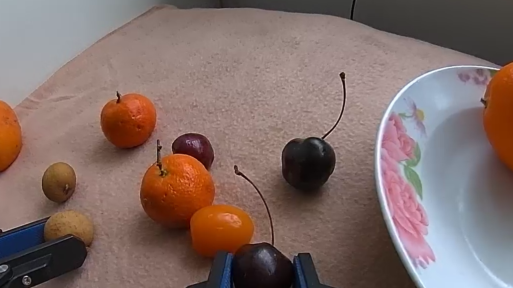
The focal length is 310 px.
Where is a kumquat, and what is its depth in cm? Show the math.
Pixel: (222, 228)
Opposite edges: (190, 235), (253, 222)
Apparent size = √((253 - 190)² + (235 - 222)²) = 64 px
Physical size ≈ 2.8 cm
Depth = focal length × physical size / apparent size = 310 × 2.8 / 64 = 13.6 cm
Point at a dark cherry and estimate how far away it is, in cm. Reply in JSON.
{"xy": [262, 273], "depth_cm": 10.9}
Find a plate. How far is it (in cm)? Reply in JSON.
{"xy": [401, 213], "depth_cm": 10.6}
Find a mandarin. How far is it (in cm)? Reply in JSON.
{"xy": [177, 191], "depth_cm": 13.6}
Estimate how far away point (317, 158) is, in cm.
14.0
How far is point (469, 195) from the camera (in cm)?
12.9
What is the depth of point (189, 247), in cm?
14.4
